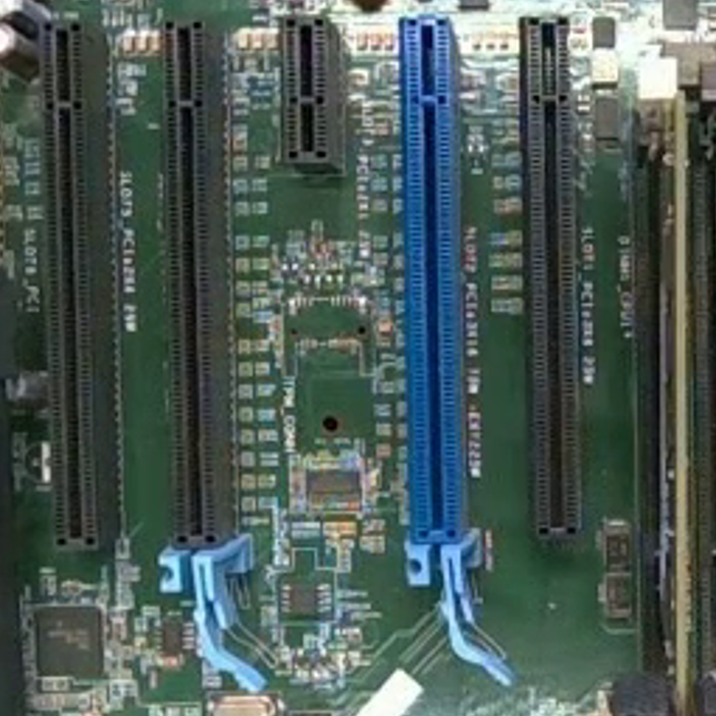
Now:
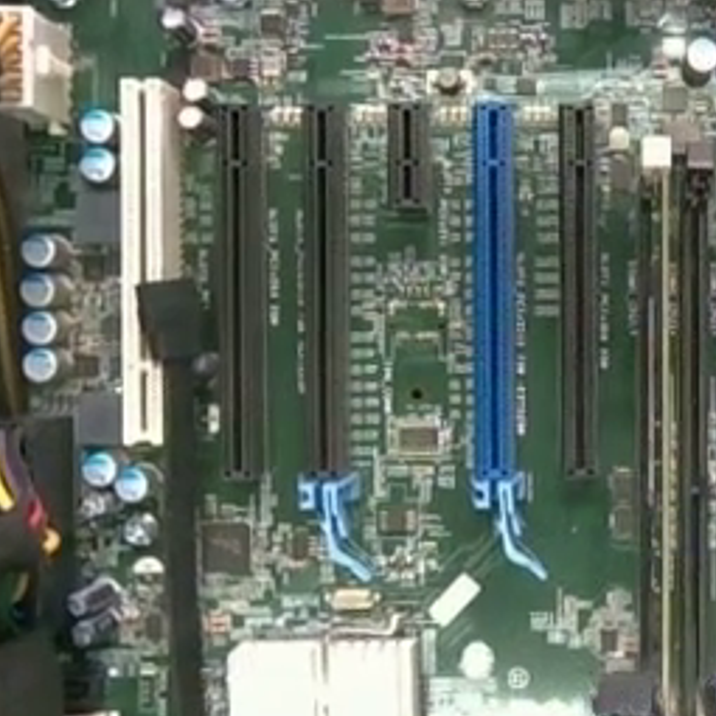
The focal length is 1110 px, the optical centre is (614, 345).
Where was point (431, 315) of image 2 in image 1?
[347, 315]
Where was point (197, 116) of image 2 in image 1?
[9, 39]
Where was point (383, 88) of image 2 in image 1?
[275, 1]
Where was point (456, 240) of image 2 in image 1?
[380, 210]
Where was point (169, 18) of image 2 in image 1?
out of view
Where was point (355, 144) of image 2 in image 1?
[238, 80]
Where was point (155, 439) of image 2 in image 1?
out of view
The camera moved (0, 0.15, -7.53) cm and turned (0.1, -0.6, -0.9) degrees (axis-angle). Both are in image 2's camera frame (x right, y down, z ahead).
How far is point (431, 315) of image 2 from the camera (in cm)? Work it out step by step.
In image 1: (347, 315)
Lens distortion: small
With the camera's turn undone = (347, 315) rotated by (-0.1, 0.6, 0.9) degrees = (360, 313)
Parallax in x = 360 - 431 = -71 px
Pixels from centre = 360 - 614 = -254 px
Depth = (focal length · move right - pixels from centre · move ahead) / parallax = (1110 · 0 - (-254) · (-7.53)) / (-71) = (0 - 1912.62) / (-71) = -1912.62 / (-71) = 26.9 cm
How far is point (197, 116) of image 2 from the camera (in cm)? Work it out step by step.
In image 1: (9, 39)
Lens distortion: too large to triangulate
Estimated depth ≈ 25.8 cm
